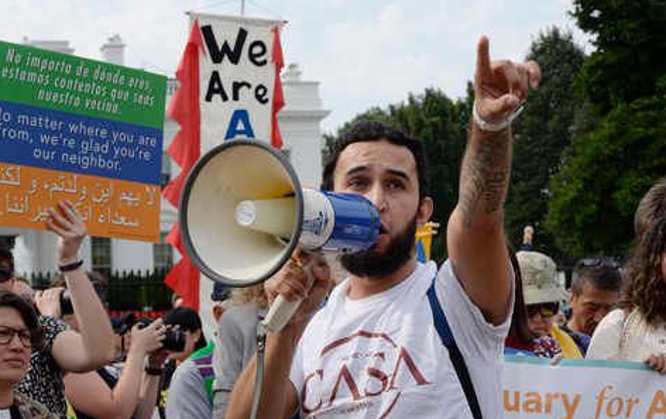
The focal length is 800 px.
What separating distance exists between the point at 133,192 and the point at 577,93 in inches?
1512

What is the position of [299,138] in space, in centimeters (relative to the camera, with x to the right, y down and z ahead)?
(-147, -313, 3558)

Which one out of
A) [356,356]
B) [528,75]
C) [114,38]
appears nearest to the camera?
[528,75]

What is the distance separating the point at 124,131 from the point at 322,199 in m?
3.04

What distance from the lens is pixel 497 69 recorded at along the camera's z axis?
1751 mm

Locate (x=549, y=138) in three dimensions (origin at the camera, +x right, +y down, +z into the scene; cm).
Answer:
(1083, -353, 3981)

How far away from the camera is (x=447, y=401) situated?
1.98m

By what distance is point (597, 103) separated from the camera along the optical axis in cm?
2461

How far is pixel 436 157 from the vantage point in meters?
42.5

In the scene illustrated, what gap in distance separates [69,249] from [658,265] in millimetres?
2531

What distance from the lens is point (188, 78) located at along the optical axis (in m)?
6.87

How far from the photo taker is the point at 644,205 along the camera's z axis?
386cm

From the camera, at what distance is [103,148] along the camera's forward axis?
4372 mm

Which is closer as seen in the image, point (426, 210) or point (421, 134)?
point (426, 210)

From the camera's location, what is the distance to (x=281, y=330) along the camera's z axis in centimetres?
206

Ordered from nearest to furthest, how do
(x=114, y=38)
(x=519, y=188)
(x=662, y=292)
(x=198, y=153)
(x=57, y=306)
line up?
(x=662, y=292)
(x=57, y=306)
(x=198, y=153)
(x=114, y=38)
(x=519, y=188)

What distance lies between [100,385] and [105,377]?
10.1 inches

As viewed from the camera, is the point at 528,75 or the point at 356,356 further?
the point at 356,356

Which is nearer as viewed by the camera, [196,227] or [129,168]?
[196,227]

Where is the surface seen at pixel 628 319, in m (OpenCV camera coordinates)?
(1.33, 0.49, 3.56)

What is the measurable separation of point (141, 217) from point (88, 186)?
35cm

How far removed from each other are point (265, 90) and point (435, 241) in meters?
36.6

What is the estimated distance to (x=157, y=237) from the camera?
4.19 metres
